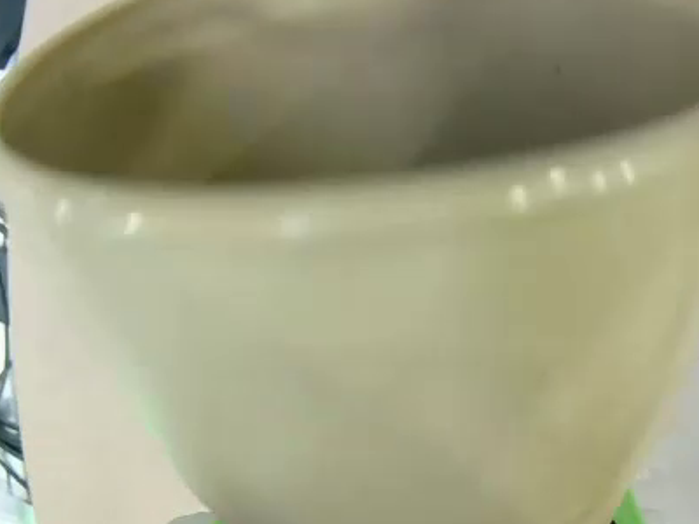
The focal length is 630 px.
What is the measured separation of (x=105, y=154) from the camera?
0.093m

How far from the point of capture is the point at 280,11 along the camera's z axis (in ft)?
0.349

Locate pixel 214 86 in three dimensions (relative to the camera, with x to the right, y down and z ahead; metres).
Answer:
(-0.024, -0.030, 0.107)

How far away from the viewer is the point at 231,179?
11.3cm

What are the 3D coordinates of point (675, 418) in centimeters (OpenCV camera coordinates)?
(9.8, 4.8, 17.0)

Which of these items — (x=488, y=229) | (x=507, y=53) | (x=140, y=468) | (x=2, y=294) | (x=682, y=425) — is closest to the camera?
(x=488, y=229)

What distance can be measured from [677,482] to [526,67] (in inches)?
5.62

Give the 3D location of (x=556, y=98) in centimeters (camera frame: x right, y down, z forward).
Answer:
(3.5, -2.8, 10.3)

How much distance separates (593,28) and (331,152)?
5.2cm

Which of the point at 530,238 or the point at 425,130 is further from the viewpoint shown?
the point at 425,130

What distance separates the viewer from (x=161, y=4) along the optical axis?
0.097 meters

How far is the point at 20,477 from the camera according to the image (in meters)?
0.509

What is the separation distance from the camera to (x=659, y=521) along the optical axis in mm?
174

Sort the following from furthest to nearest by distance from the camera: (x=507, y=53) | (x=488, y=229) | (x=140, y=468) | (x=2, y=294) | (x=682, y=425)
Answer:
(x=2, y=294)
(x=140, y=468)
(x=682, y=425)
(x=507, y=53)
(x=488, y=229)

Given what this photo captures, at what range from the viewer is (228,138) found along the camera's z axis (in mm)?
111

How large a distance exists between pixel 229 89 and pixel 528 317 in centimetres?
7.6

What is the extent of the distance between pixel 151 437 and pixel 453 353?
224 millimetres

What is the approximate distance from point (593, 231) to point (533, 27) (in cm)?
6.5

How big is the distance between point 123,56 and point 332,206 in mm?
66

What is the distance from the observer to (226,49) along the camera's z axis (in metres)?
0.106

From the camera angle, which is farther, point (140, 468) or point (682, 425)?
point (140, 468)

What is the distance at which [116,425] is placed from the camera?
0.833 feet
